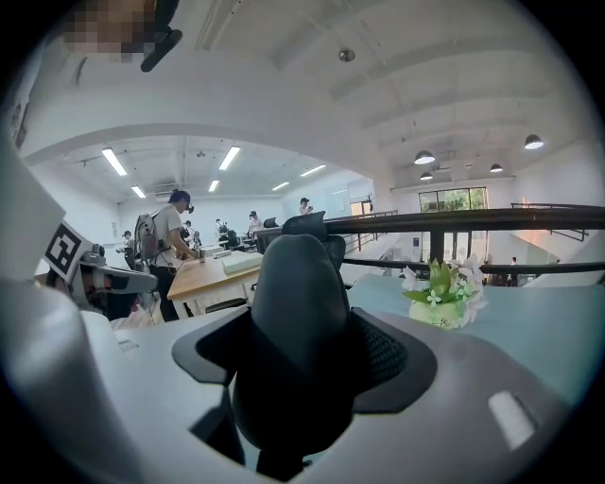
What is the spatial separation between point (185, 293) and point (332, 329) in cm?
94.7

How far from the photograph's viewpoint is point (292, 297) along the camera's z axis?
92 millimetres

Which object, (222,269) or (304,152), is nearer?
(222,269)

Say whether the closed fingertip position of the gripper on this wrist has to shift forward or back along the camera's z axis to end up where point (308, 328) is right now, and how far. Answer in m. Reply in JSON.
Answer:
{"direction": "back", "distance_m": 0.024}

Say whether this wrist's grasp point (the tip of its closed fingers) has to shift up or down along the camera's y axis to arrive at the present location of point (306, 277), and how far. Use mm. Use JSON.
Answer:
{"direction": "up", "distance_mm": 26}

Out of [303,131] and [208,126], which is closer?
[208,126]

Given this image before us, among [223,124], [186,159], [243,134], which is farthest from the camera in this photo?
[186,159]

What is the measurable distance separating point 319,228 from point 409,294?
52.8cm

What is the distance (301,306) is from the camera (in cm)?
8.9

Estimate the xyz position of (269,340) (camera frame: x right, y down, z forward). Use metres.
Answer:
(-0.022, 0.069, 0.083)

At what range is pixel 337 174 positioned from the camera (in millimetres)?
4640

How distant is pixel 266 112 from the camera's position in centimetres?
142.3

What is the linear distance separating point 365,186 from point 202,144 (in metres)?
4.824

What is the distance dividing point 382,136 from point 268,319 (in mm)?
4950

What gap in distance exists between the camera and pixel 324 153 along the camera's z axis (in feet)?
7.544

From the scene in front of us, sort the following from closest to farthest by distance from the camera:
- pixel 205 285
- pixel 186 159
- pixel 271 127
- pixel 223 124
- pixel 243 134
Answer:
pixel 205 285 → pixel 223 124 → pixel 243 134 → pixel 271 127 → pixel 186 159

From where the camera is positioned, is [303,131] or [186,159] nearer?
[303,131]

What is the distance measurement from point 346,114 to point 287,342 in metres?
3.986

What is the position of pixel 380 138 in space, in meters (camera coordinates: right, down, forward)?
(2.282, -2.957, 3.353)

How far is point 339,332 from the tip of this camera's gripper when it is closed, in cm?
4.0

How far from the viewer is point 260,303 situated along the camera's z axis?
9.4cm

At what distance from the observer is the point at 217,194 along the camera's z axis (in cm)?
470.8

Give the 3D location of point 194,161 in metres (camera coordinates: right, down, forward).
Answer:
(-3.096, -2.229, 3.175)

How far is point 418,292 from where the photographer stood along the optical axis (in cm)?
23.3

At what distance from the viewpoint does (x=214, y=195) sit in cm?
462.6

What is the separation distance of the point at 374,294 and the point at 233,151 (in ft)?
11.321

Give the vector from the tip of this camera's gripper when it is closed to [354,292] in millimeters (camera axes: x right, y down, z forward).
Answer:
(197, 146, 386)
